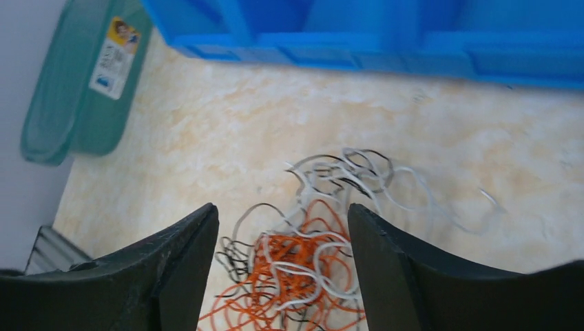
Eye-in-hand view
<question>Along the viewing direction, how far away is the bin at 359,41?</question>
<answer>About 21.3cm.</answer>
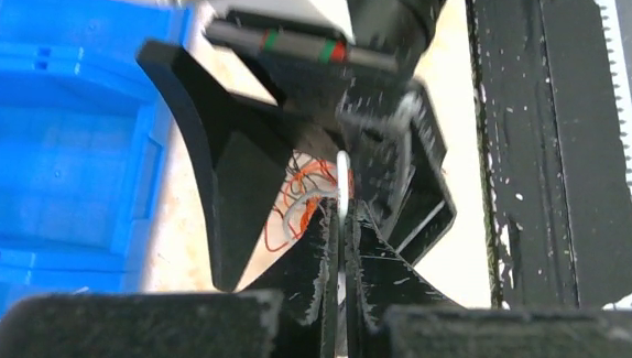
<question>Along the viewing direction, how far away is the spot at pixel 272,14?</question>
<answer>About 15.7cm.</answer>
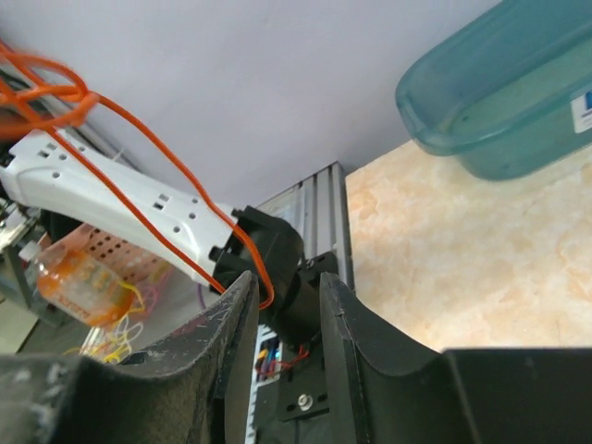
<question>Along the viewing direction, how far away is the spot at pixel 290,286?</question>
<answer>About 38.6cm.</answer>
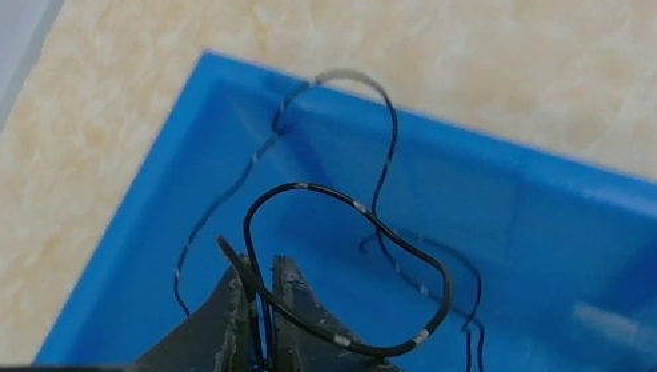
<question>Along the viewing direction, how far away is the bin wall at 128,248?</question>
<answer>About 20.3cm.</answer>
